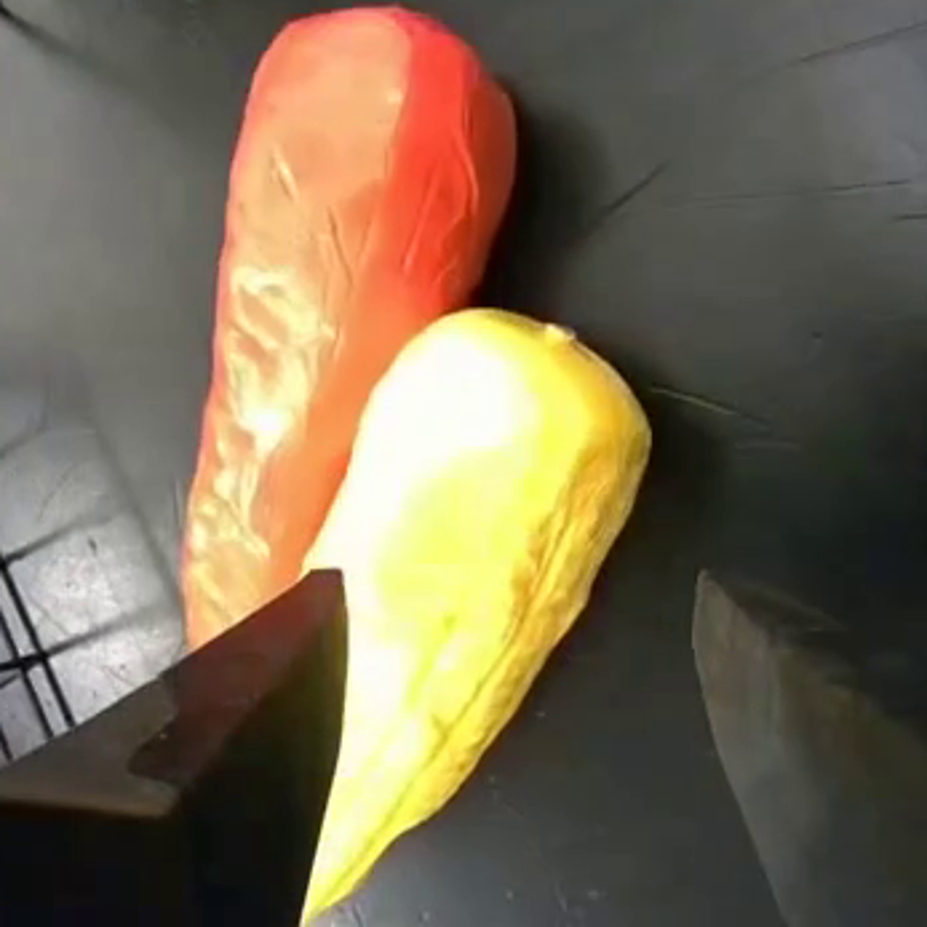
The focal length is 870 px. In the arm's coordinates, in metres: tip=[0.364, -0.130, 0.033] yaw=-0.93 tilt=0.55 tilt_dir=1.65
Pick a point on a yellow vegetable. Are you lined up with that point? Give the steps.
Yellow vegetable: at (466, 567)
Where the gripper would land: (538, 598)
Error right in the image ≈ -0.008 m
Error up in the image ≈ 0.005 m
Image right, in the arm's axes = (cos(yaw), sin(yaw)) = (cos(-0.93), sin(-0.93)) = (0.598, -0.802)
Image up, in the arm's axes = (-sin(yaw), cos(yaw)) = (0.802, 0.598)
Move = error right × image right + error up × image up = -0.008 × (0.598, -0.802) + 0.005 × (0.802, 0.598) = (-0.001, 0.009) m
Target = tip + move = (0.364, -0.130) + (-0.001, 0.009) = (0.363, -0.121) m
Distance to move = √((-0.001)² + 0.009²) = 0.009 m
Lined up (within 0.02 m)? 0.009 < 0.02, so yes
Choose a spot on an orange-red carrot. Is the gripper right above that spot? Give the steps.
Orange-red carrot: at (332, 287)
Where the gripper would land: (538, 598)
Error right in the image ≈ -0.028 m
Error up in the image ≈ 0.041 m
Image right, in the arm's axes = (cos(yaw), sin(yaw)) = (cos(-0.93), sin(-0.93)) = (0.598, -0.802)
Image up, in the arm's axes = (-sin(yaw), cos(yaw)) = (0.802, 0.598)
Move = error right × image right + error up × image up = -0.028 × (0.598, -0.802) + 0.041 × (0.802, 0.598) = (0.016, 0.047) m
Target = tip + move = (0.364, -0.130) + (0.016, 0.047) = (0.380, -0.083) m
Distance to move = √(0.016² + 0.047²) = 0.050 m
Lined up (within 0.02 m)? 0.050 ≥ 0.02, so no
